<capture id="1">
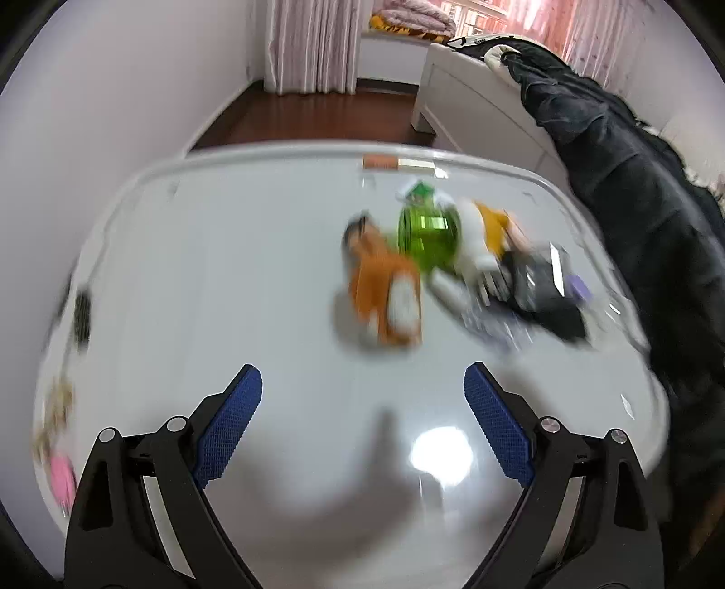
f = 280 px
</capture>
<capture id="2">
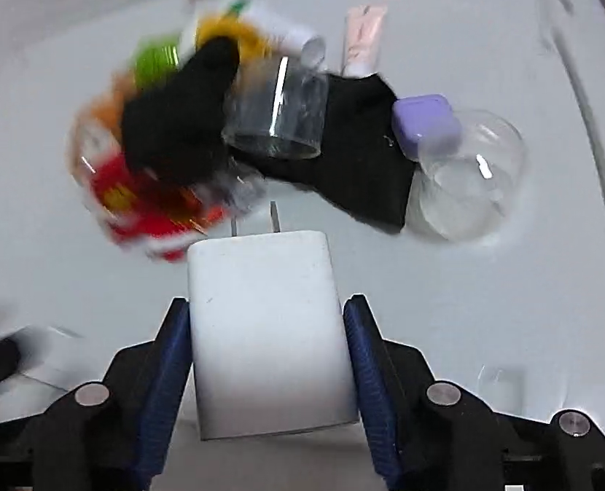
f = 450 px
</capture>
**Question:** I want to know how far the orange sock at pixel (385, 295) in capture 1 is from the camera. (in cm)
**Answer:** 16.3

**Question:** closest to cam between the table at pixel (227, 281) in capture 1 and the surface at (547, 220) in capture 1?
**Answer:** table at pixel (227, 281) in capture 1

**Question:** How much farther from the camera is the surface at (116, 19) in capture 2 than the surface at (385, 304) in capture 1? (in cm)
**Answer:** 21.5

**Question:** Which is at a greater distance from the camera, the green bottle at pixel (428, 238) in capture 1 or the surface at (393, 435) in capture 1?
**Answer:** green bottle at pixel (428, 238) in capture 1

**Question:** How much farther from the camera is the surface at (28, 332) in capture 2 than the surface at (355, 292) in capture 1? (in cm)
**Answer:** 6.7

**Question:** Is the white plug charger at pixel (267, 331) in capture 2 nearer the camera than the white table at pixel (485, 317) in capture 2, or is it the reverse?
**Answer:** white plug charger

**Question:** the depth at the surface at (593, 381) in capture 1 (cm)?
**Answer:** 17.9

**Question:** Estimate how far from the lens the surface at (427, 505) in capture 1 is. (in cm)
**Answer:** 12.6

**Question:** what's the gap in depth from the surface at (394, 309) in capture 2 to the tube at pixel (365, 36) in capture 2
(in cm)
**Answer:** 7.7

